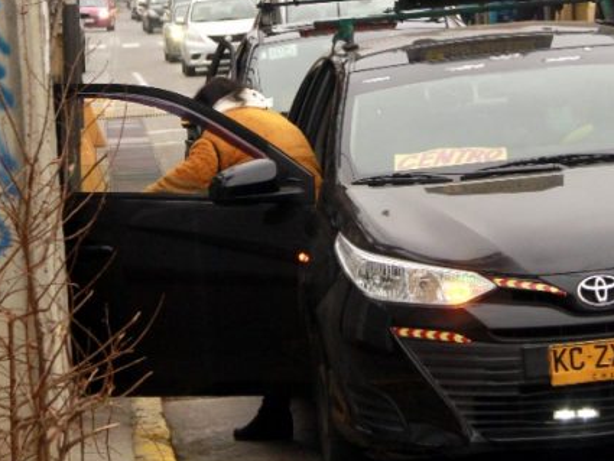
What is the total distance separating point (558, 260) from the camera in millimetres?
6891

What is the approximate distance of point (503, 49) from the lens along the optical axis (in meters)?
8.47

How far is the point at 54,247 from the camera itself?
257 inches

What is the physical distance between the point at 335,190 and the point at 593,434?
145 centimetres

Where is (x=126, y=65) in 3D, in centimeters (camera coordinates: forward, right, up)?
(5132, -437, 399)

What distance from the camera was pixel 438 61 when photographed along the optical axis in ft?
27.7

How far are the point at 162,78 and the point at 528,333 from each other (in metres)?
36.5

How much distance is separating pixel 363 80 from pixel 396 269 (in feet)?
5.08

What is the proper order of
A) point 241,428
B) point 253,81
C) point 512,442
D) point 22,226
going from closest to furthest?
point 22,226
point 512,442
point 241,428
point 253,81

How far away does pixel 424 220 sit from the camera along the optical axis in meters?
7.23

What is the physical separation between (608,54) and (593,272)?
5.83 feet

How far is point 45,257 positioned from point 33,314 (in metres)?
0.18

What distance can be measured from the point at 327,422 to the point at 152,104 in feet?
4.81

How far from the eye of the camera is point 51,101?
652 centimetres

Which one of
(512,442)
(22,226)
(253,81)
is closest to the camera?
(22,226)

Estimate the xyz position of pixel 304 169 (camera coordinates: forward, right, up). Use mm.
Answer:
(8025, -11, 230)

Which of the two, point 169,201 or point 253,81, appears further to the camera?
point 253,81

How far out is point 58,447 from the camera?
5.80 meters

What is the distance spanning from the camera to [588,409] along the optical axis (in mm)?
6854

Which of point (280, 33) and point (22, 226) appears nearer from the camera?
point (22, 226)

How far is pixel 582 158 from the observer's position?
773 centimetres

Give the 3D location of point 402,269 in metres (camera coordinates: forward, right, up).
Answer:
(7.01, 0.32, -0.13)

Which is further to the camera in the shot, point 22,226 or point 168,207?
point 168,207
